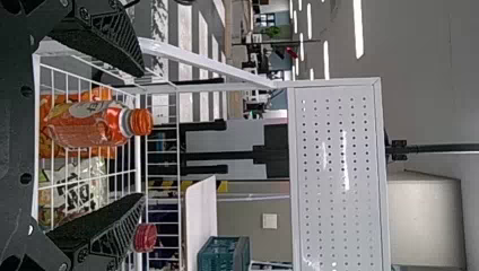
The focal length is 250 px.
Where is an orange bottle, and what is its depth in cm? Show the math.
Pixel: (87, 124)
Edges: (48, 126), (151, 121)
Span in pixels = sqrt((151 - 48)**2 + (126 - 121)**2) = 103 px
Physical span ~ 13.3 cm
Depth = focal length * physical span / span in pixels = 250 * 13.3 / 103 = 32.3 cm
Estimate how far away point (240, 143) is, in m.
2.28
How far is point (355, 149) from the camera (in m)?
0.50
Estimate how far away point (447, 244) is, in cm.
190.4
